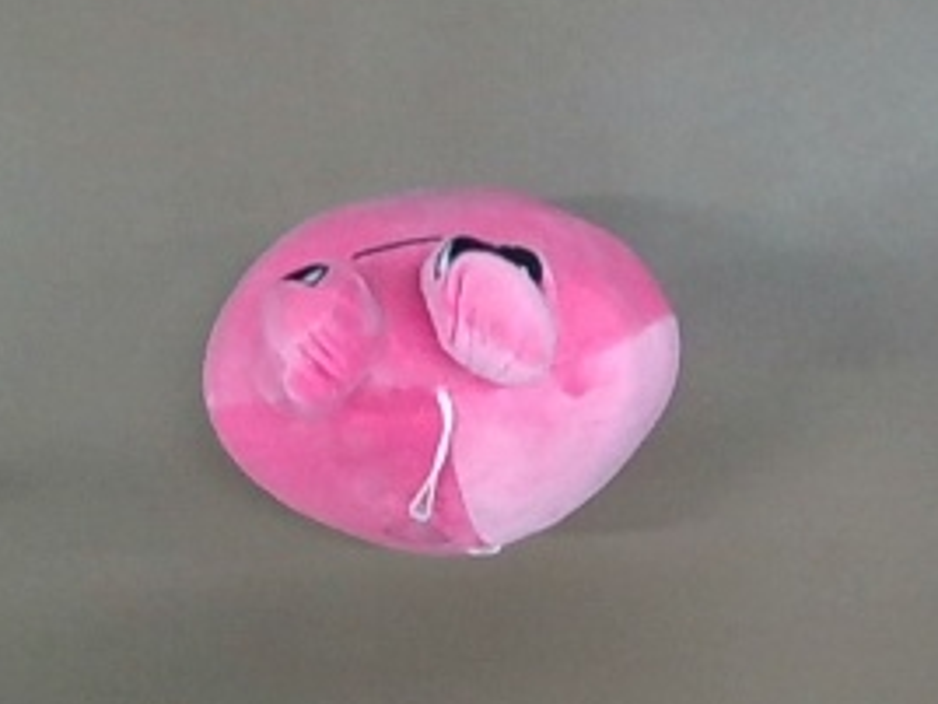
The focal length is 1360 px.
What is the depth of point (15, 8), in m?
0.626
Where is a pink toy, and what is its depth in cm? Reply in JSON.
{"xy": [435, 366], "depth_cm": 46.7}
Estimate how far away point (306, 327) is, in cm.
43.2
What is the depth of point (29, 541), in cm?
63.4
